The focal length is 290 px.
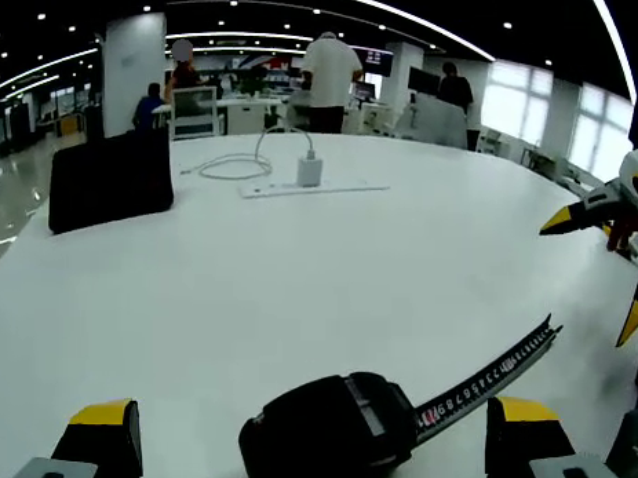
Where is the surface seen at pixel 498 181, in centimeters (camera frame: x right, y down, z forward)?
(64.0, -22.0, 90.1)

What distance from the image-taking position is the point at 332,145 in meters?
0.96

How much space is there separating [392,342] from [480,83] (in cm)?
702.4

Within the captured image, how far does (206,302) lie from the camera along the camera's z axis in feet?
0.85

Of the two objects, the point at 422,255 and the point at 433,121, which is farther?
the point at 433,121

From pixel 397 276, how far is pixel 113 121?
18.774 feet

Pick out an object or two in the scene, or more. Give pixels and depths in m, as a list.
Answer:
- case (331, 442): 0.091 m

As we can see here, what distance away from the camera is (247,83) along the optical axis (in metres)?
3.44

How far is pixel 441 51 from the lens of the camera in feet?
18.20

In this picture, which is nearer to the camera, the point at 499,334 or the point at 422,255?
the point at 499,334

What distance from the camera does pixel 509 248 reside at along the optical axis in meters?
0.42

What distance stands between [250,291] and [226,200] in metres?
0.24

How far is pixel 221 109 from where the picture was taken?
298.6 cm

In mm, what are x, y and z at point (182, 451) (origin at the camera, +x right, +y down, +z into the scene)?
(-88, 132, 135)

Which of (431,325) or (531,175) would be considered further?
(531,175)

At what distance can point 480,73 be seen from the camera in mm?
5080

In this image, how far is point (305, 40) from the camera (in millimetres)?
5659

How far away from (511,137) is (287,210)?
6107mm
